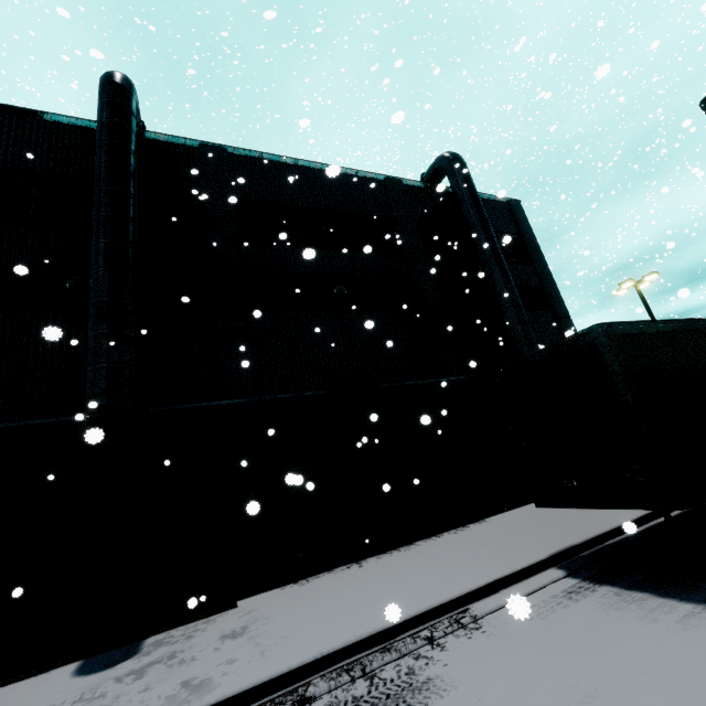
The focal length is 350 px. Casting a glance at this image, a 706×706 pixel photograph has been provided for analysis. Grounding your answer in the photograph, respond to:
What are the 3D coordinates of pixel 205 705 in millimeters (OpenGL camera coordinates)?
(-1809, -4329, -4336)

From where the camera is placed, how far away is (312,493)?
33.6 feet

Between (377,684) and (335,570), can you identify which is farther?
(335,570)

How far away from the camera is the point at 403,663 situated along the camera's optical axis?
15.8ft

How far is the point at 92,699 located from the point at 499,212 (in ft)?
73.9

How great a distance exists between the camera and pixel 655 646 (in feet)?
13.3

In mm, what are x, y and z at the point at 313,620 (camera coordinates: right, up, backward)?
(-695, -4748, -6266)

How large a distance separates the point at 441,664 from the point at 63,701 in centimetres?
563

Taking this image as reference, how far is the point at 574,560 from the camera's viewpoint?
22.9ft

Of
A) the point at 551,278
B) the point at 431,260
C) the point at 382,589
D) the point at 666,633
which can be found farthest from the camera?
the point at 551,278

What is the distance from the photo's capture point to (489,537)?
932 centimetres

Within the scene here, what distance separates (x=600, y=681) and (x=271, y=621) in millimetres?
5314

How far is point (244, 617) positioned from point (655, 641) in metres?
6.85

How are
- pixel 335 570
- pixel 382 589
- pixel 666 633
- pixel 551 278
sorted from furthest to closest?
pixel 551 278 > pixel 335 570 > pixel 382 589 > pixel 666 633

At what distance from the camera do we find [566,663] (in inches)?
162

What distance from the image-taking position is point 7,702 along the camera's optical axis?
18.5 feet

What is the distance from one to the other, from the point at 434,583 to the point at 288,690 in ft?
10.7

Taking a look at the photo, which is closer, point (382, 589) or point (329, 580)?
point (382, 589)

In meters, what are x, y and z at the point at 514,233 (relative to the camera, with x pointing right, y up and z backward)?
(8.80, 6.52, -19.22)

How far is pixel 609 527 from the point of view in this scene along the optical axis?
7852 millimetres

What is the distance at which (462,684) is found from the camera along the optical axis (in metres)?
4.12

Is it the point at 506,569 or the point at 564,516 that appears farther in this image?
the point at 564,516

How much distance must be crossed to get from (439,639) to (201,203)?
45.2 feet
